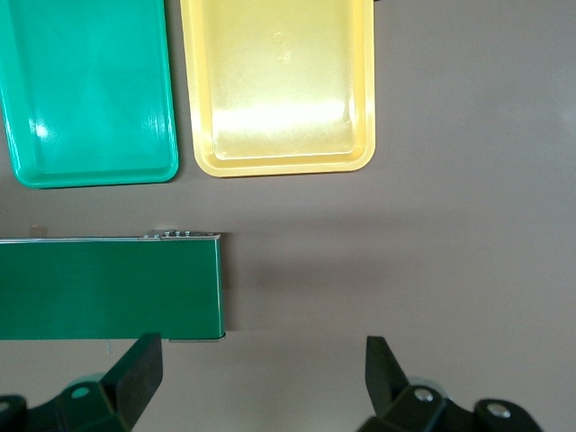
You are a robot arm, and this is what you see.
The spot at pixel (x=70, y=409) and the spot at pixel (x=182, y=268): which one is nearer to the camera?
Looks like the spot at pixel (x=70, y=409).
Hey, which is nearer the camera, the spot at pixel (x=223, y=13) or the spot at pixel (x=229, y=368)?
Going with the spot at pixel (x=223, y=13).
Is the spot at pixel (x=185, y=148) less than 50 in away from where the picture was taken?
yes
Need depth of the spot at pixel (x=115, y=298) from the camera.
I'd say 19.7 in.
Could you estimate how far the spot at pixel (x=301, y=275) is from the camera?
The spot at pixel (x=301, y=275) sits about 22.1 in away.
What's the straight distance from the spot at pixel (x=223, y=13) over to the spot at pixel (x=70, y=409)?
~21.0 in
